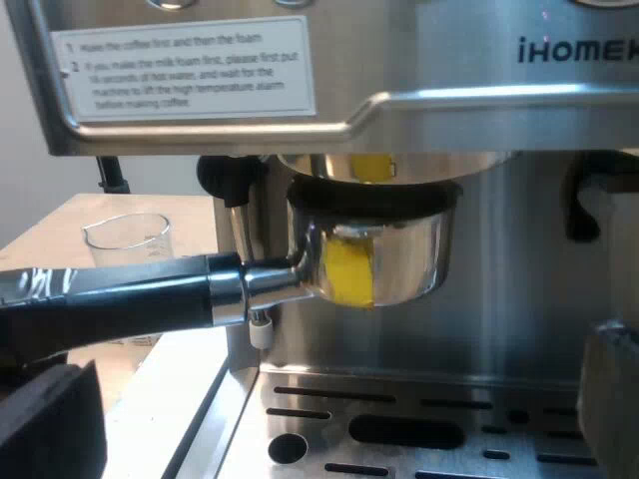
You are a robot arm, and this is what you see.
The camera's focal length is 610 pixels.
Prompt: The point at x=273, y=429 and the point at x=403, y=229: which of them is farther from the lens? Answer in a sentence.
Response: Out of the point at x=273, y=429 and the point at x=403, y=229, the one further from the camera is the point at x=273, y=429.

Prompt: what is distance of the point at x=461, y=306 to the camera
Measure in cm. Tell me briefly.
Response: The depth of the point at x=461, y=306 is 31.2 cm.

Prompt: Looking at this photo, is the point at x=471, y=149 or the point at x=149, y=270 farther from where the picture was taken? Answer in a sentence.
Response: Between the point at x=471, y=149 and the point at x=149, y=270, the more distant from the lens is the point at x=149, y=270.

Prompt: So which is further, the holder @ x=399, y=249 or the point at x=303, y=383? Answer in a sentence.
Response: Of the holder @ x=399, y=249 and the point at x=303, y=383, the camera is farther from the point at x=303, y=383.

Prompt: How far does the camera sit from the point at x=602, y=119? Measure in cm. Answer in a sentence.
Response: From where the picture was taken, the point at x=602, y=119 is about 15.0 cm away.

